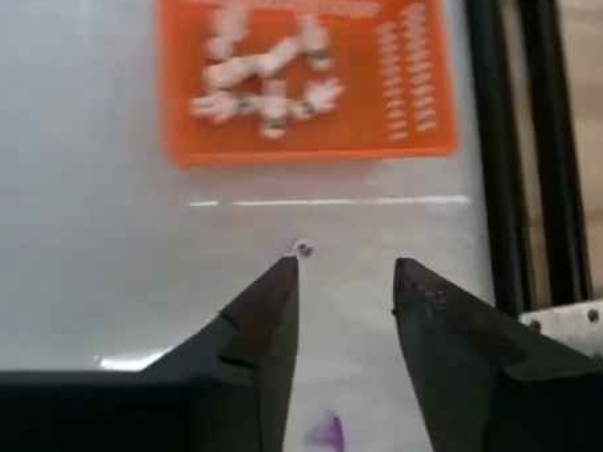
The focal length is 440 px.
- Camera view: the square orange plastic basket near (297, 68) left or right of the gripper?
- left
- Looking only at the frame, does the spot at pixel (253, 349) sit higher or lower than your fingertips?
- lower
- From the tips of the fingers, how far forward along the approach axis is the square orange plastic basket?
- 18.2cm
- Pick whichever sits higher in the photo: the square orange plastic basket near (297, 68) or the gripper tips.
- the square orange plastic basket near (297, 68)
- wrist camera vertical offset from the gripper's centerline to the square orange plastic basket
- up: 4.3cm
